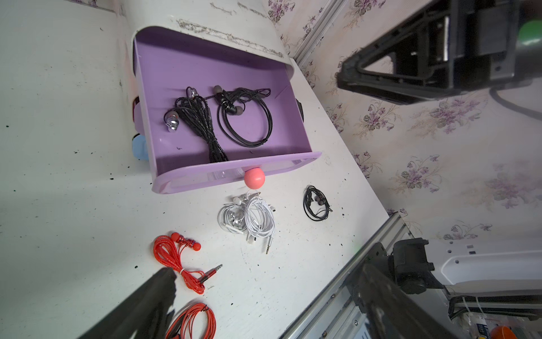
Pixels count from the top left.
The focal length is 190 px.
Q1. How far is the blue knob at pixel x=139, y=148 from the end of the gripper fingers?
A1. 28.1 cm

